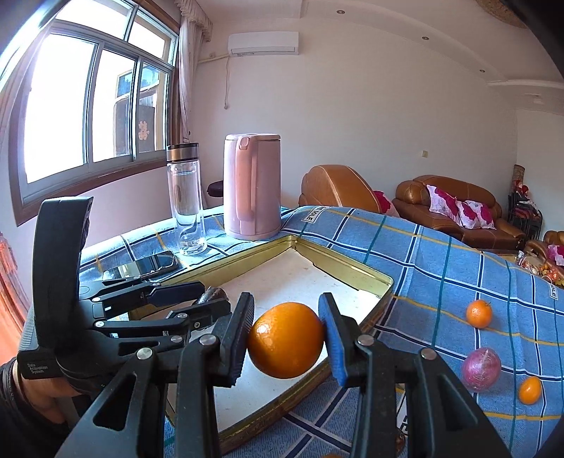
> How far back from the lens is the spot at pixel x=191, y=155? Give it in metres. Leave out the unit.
0.34
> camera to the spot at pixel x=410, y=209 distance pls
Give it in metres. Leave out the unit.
2.06
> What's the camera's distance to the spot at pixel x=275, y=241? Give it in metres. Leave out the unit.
0.36
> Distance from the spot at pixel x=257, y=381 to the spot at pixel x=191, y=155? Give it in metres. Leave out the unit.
0.36
